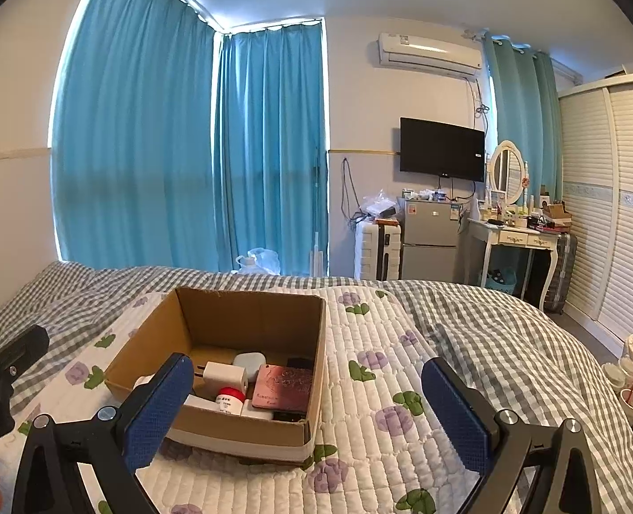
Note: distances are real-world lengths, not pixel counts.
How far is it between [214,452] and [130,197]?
136.8 cm

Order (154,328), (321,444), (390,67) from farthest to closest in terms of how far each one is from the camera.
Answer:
(390,67) > (154,328) > (321,444)

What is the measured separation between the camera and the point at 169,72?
1.272 metres

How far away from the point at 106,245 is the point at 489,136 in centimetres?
271.5

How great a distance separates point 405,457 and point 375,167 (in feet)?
6.708

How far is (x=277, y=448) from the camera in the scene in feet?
0.674

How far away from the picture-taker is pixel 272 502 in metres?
0.182

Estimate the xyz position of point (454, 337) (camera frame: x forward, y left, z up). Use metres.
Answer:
(0.362, -0.209, -0.117)

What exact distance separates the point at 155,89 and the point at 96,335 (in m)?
1.516

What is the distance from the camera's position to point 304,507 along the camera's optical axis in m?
0.177

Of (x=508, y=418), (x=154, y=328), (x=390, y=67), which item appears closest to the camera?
(x=508, y=418)

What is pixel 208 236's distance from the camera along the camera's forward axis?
204.6 cm

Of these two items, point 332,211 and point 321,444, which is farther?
point 332,211

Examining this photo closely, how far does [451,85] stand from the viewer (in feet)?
5.725

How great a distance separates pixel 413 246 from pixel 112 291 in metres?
1.673

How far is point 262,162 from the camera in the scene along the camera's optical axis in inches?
84.94

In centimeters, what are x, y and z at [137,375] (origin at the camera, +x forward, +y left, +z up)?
(24.9, 21.0, -13.6)

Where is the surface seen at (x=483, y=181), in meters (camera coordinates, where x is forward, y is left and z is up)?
(1.855, -1.337, 0.627)

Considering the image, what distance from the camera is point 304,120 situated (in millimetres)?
2042

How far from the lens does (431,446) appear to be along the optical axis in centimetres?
19.9

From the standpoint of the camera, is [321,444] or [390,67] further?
[390,67]

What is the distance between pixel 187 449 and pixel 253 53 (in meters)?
2.667
